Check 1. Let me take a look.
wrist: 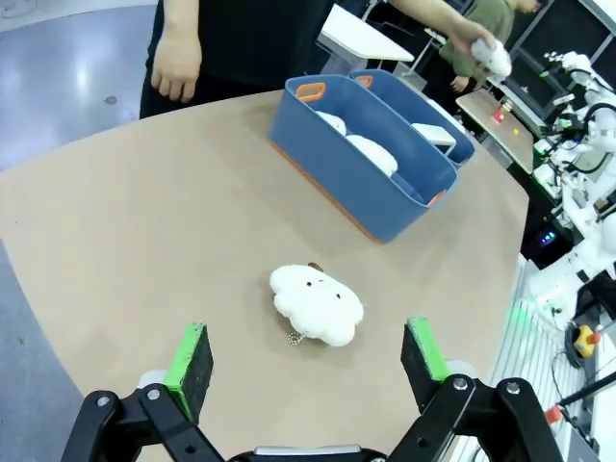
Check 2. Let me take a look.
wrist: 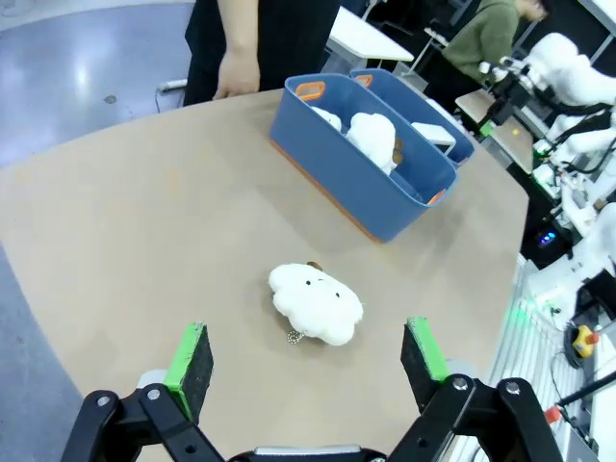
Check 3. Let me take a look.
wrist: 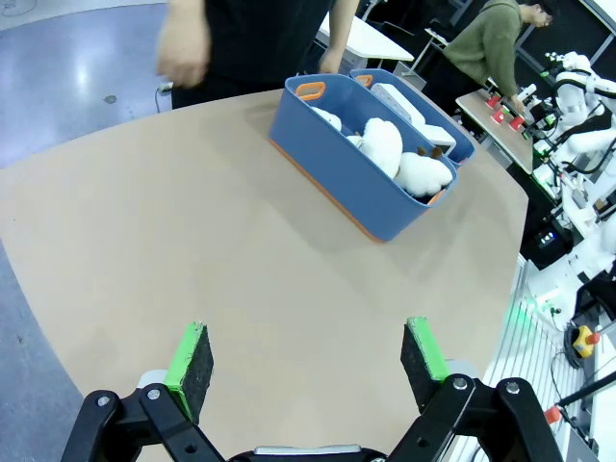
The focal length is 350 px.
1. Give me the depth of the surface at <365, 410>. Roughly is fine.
roughly 33 cm
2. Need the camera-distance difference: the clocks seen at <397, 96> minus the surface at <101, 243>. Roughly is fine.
roughly 36 cm
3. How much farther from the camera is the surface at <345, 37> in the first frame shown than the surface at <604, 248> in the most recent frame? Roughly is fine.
55 cm
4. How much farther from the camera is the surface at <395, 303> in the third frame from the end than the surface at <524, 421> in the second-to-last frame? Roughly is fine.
37 cm
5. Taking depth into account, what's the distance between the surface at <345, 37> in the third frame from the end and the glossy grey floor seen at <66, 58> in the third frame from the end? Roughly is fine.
roughly 171 cm
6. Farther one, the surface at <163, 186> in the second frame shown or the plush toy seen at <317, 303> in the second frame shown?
the surface at <163, 186> in the second frame shown
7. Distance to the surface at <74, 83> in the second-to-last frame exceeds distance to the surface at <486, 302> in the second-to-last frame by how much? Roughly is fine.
roughly 98 cm
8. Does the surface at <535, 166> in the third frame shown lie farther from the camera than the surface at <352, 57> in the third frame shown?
yes
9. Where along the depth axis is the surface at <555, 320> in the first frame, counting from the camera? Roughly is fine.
roughly 82 cm
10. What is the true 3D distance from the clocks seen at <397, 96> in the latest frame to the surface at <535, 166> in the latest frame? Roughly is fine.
roughly 168 cm
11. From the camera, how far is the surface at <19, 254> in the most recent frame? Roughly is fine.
roughly 26 cm
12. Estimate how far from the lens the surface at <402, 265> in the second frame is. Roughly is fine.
roughly 49 cm
